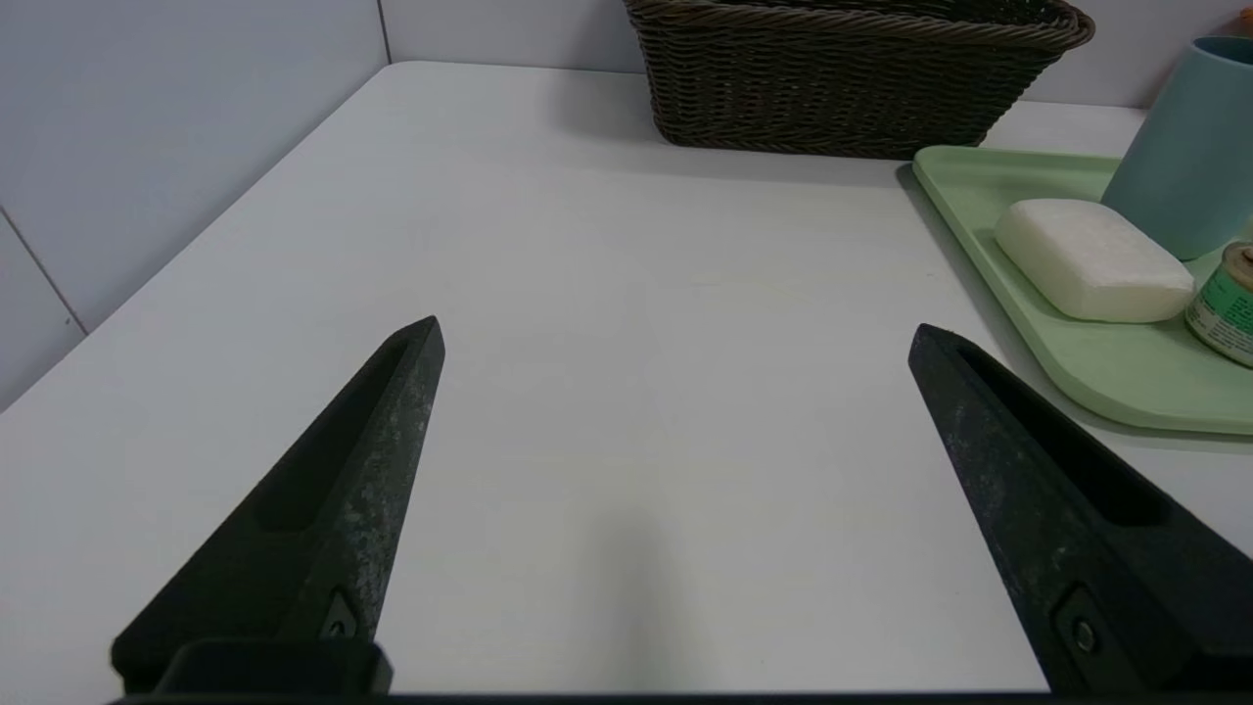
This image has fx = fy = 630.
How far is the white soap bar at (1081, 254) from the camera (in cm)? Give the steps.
Real size ≈ 9.1 cm
Opposite edges: (1016, 204), (1163, 319)
Size in the image = √((1163 - 1016)² + (319 - 204)²) = 187 px
Depth = focal length · real size / size in the image = 630 · 9.1 / 187 = 30.7 cm
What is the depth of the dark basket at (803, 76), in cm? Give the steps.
Real size ≈ 24.7 cm
Opposite edges: (649, 79), (1034, 79)
Size in the image = 1034 - 649 = 385 px
Depth = focal length · real size / size in the image = 630 · 24.7 / 385 = 40.4 cm
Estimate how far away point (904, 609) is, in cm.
19.4
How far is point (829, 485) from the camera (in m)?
0.230
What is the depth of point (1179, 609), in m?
0.064
